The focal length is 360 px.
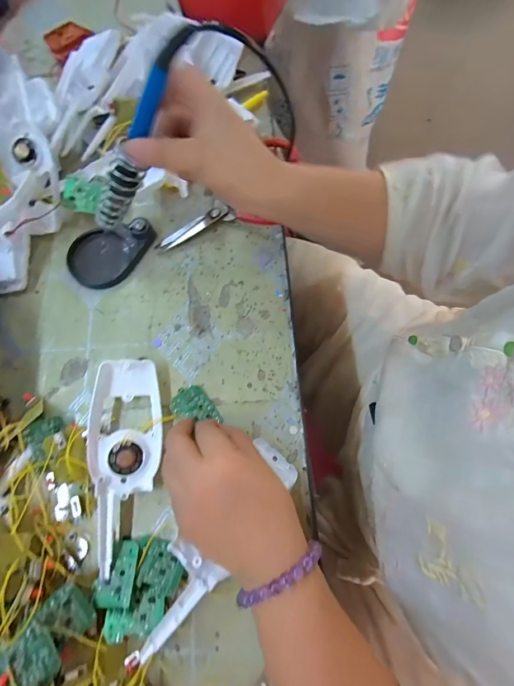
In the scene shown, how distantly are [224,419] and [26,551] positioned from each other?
0.180 meters

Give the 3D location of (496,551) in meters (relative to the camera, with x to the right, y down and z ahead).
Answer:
(0.140, 0.122, 0.214)

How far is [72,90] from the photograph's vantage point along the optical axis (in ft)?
1.324

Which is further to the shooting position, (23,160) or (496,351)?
(23,160)

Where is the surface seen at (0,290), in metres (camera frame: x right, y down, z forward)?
(-0.263, -0.054, 0.362)

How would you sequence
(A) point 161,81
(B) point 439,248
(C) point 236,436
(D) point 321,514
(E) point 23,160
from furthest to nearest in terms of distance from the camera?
(D) point 321,514
(E) point 23,160
(B) point 439,248
(C) point 236,436
(A) point 161,81

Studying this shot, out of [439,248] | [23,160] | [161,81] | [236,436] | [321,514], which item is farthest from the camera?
[321,514]

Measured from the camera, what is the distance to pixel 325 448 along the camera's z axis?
1.683 feet

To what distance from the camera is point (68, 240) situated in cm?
37.9

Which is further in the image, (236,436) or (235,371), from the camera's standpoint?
(235,371)

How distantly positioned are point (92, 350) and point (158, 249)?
4.91 inches

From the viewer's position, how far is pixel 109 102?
365mm

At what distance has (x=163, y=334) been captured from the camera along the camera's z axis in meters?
0.352

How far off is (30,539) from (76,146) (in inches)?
15.98

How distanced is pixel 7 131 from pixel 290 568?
0.476 meters

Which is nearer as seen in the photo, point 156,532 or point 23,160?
point 156,532

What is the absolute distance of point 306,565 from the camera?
23.3 centimetres

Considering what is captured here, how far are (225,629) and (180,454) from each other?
0.147 metres

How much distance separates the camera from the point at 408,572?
0.284 meters

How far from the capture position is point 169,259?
37.9 cm

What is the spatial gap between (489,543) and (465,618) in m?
0.058

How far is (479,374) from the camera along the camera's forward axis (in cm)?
25.6

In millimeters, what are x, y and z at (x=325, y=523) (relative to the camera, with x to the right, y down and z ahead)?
(85, 225, 453)
